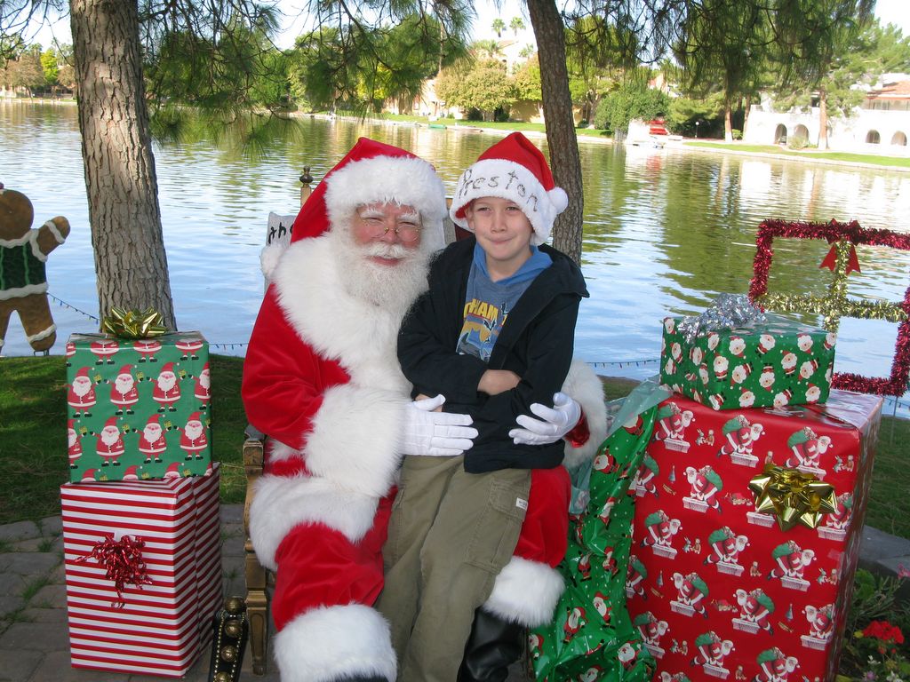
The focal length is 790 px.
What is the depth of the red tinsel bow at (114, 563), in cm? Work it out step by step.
Edge pixels: (107, 533), (150, 585)
Real size ≈ 20.4 cm
Size in the image = sqrt((150 - 107)^2 + (585 - 533)^2) = 67 px
Distance = focal length * real size / size in the image = 790 * 20.4 / 67 = 240.5 cm
